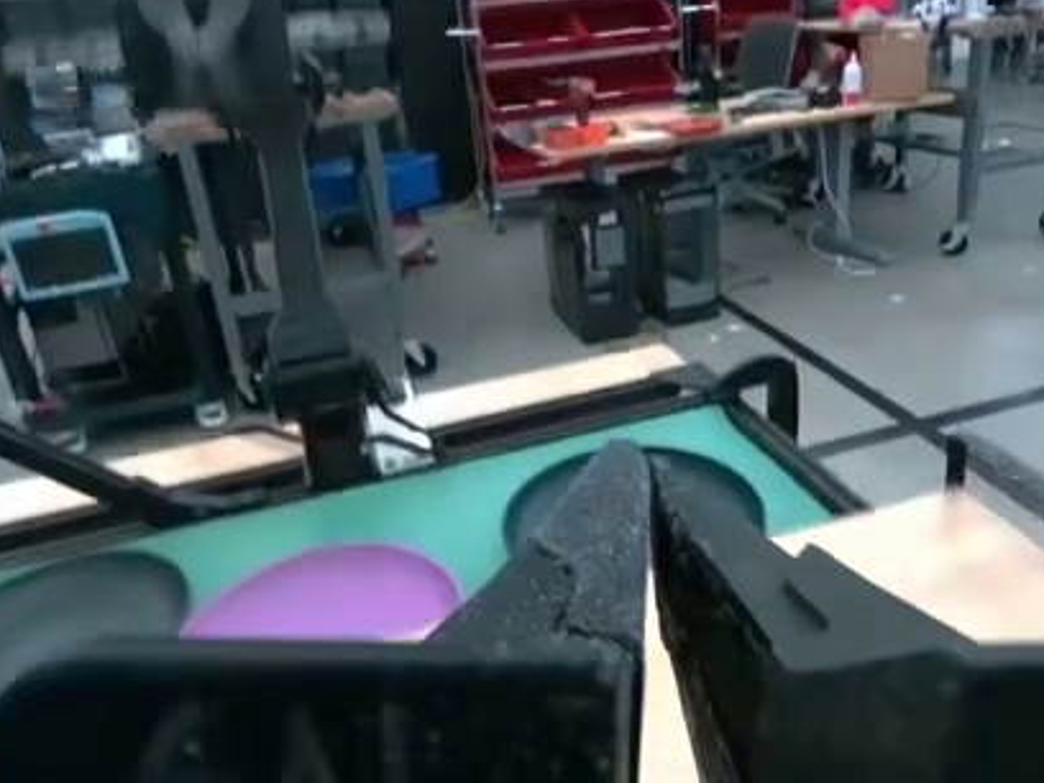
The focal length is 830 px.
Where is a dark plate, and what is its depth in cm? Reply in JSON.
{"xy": [106, 594], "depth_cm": 59.8}
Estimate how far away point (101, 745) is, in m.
0.037
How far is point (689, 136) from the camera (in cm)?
285.9
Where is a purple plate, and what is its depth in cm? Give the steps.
Position in the image: (362, 589)
Opposite edges: (229, 592), (459, 592)
Apparent size = 459 - 229 = 230 px
Actual size: about 16.5 cm
Depth = focal length * actual size / apparent size = 830 * 16.5 / 230 = 59.5 cm
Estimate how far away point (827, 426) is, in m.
2.222
